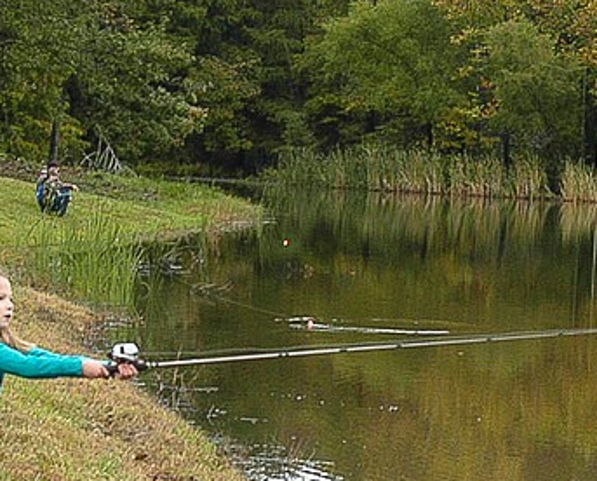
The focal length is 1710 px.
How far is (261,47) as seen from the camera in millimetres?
67430

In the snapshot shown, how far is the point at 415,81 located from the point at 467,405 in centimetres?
4771

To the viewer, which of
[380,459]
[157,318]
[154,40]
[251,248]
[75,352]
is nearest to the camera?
[380,459]

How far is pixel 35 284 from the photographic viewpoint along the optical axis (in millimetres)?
20818

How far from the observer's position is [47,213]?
28.9 metres

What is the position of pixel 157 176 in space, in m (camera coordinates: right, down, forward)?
(-4.52, -2.03, 55.45)

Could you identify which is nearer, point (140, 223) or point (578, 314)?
point (578, 314)

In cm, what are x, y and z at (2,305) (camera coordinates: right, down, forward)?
(-107, 24, 622)

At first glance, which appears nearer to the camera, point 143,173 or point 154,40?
point 154,40

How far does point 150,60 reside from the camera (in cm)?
4203

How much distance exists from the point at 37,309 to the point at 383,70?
4553 cm

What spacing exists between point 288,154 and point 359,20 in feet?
20.2

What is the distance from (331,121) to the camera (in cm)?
6718

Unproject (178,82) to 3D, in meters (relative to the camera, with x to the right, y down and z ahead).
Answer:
(-3.64, -4.78, 52.62)

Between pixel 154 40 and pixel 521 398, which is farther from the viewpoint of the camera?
pixel 154 40

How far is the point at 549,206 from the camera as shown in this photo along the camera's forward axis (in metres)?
54.6

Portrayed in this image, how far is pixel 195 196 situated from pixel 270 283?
17905 mm

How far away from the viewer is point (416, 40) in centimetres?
6221

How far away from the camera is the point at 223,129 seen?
6663 cm

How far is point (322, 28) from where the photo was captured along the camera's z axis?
6570 cm

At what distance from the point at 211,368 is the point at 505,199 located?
41.3 meters

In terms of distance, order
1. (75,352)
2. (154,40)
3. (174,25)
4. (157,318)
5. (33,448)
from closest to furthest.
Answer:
(33,448), (75,352), (157,318), (154,40), (174,25)

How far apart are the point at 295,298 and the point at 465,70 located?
3945 cm
